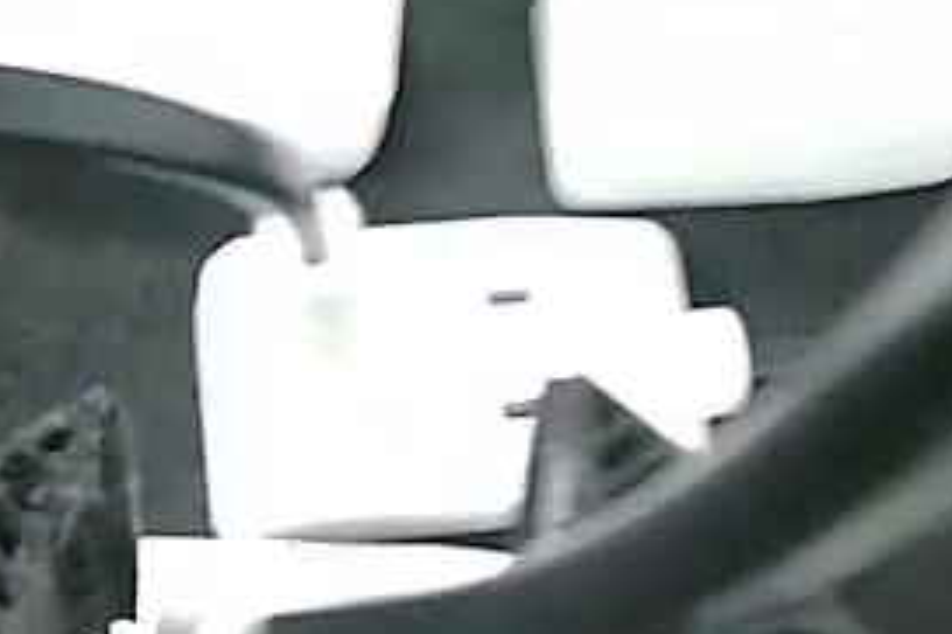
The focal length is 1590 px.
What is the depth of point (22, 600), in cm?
10.6
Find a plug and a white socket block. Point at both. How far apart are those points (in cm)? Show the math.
Plug: pixel (785, 47), depth ≈ 16.5 cm
White socket block: pixel (376, 380), depth ≈ 15.5 cm
Difference across the image ≈ 5.5 cm
Depth difference = 16.5 - 15.5 = 1.0 cm
Straight-line distance = √(difference across the image² + depth difference²) = √(5.5² + 1.0²) = 5.6 cm
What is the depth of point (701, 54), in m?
0.162
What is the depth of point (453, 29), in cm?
19.1
